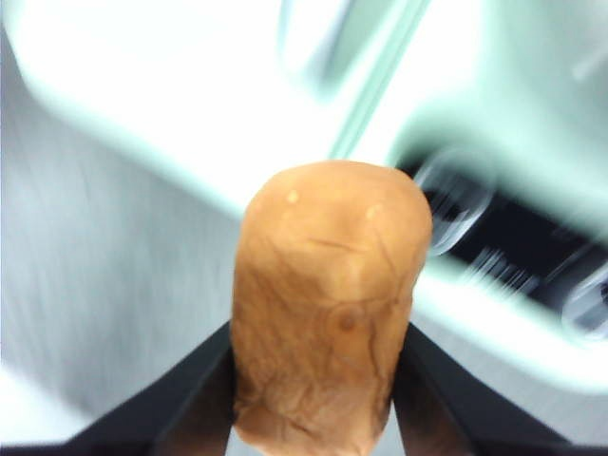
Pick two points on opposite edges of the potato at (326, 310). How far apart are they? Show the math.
True span ≈ 4.0 cm
Edges: (233, 293), (406, 326)
Apparent span = √((406 - 233)² + (326 - 293)²) = 176 px
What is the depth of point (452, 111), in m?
0.200
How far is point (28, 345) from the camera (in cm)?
31.7
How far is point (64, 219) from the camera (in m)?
0.303
